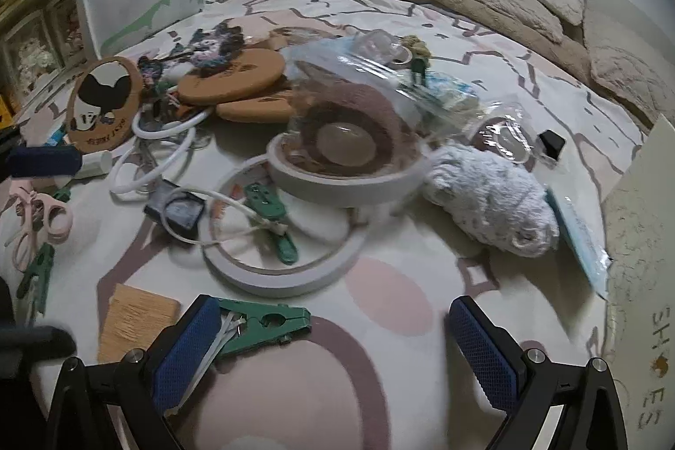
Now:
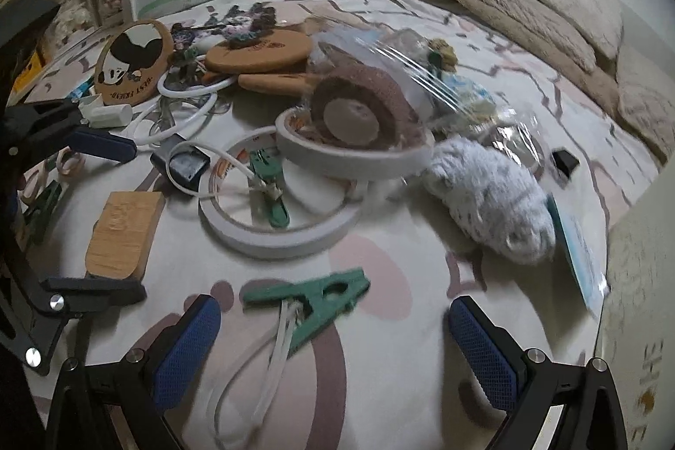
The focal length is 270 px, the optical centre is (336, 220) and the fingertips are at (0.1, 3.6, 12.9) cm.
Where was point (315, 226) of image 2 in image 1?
[328, 258]
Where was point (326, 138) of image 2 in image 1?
[320, 163]
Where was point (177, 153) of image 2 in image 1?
[170, 201]
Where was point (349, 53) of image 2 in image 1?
[332, 72]
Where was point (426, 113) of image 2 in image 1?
[415, 121]
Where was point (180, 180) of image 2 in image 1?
[179, 230]
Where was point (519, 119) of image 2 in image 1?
[505, 111]
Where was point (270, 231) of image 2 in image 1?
[284, 271]
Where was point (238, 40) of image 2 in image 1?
[208, 66]
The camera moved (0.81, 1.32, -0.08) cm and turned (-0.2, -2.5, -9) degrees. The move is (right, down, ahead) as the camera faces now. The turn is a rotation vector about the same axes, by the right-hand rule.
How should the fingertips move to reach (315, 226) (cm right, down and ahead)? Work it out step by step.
In image 1: (328, 258)
Lens distortion: small
With the camera's turn undone = (328, 258) rotated by (0.2, 2.5, 9) degrees = (334, 256)
Disparity in y = 256 − 226 = 30 px
Pixels from centre = 256 − 220 = 36 px
Depth = (focal length × move down − pixels from centre × move ahead) / disparity = (270 × 1.32 − 36 × (-0.08)) / 30 = (356.4 − (-2.88)) / 30 = 359.28 / 30 = 12.0 cm
Right of the camera = (x − centre x) × depth / focal length = (315 − 336) × 12.0 / 270 = -0.9 cm
Down from the camera = (y − centre y) × depth / focal length = (226 − 220) × 12.0 / 270 = 0.3 cm
Offset = (right, down, depth) − fingertips = (-0.9, 0.3, 12.0) − (0.1, 3.6, 12.9) = (-1.0, -3.3, -0.9) cm
Would closing now pinch that exact spot? no
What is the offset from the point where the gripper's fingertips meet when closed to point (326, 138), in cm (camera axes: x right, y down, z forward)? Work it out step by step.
In image 1: (320, 163)
Lens distortion: too large to triangulate
Depth ≈ 13.5 cm
Right of the camera = (x − centre x) × depth / focal length = (326 − 336) × 13.5 / 270 = -0.5 cm
Down from the camera = (y − centre y) × depth / focal length = (138 − 220) × 13.5 / 270 = -4.1 cm
Offset = (right, down, depth) − fingertips = (-0.5, -4.1, 13.5) − (0.1, 3.6, 12.9) = (-0.6, -7.7, 0.6) cm
Would closing now pinch that exact spot? no
